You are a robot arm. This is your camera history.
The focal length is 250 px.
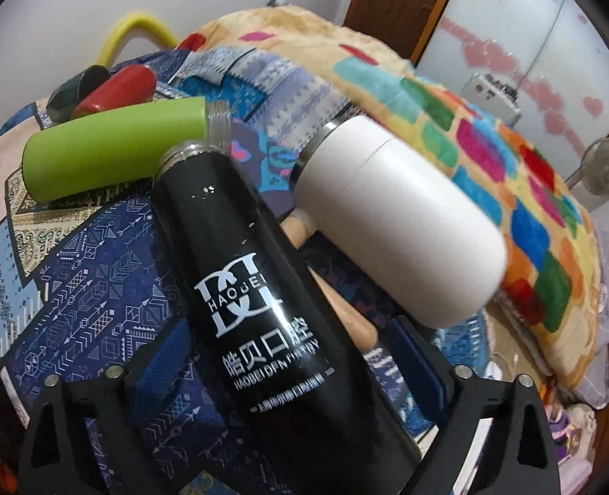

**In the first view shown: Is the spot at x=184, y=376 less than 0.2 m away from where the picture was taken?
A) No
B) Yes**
B

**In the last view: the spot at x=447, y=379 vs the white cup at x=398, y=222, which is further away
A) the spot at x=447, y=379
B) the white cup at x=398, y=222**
B

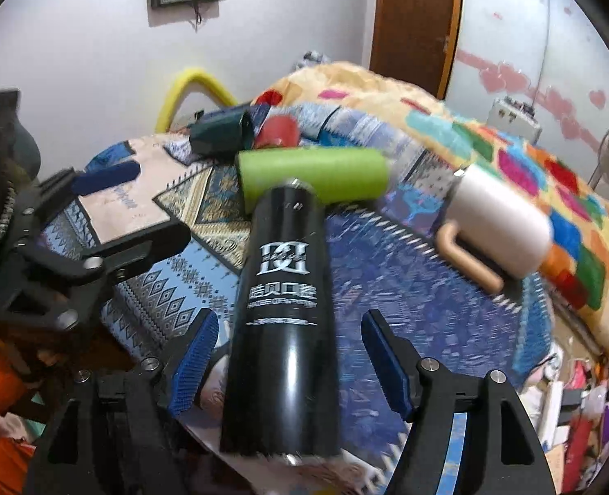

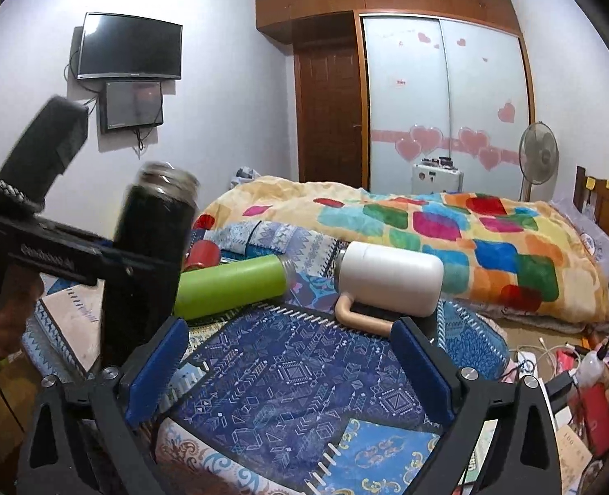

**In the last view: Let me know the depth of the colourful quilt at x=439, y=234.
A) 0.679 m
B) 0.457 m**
A

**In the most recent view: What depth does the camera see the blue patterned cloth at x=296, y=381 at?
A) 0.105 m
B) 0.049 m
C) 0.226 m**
C

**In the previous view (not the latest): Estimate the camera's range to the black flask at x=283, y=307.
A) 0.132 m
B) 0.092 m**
A

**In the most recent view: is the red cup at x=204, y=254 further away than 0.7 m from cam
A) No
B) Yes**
A

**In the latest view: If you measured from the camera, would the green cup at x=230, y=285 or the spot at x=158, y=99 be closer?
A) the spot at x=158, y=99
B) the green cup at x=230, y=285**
B

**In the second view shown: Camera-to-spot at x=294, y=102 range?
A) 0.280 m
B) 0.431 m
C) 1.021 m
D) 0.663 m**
D

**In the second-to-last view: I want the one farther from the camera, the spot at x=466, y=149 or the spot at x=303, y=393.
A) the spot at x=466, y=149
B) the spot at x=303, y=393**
A

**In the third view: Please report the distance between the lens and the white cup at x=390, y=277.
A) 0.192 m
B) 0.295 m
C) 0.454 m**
B

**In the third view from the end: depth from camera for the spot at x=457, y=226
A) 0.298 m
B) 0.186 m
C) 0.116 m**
C

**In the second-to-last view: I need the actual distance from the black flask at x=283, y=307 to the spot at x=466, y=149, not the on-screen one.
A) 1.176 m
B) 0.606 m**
B

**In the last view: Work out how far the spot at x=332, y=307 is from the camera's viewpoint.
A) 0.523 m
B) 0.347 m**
B

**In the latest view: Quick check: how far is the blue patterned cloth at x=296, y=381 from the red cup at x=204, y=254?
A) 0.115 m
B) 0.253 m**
B

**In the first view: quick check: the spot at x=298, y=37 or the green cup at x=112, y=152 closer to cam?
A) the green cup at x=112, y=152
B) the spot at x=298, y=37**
A

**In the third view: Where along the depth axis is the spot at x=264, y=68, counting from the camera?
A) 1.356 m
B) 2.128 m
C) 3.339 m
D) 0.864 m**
B

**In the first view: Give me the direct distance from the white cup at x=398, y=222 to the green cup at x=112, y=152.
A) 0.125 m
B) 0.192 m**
B

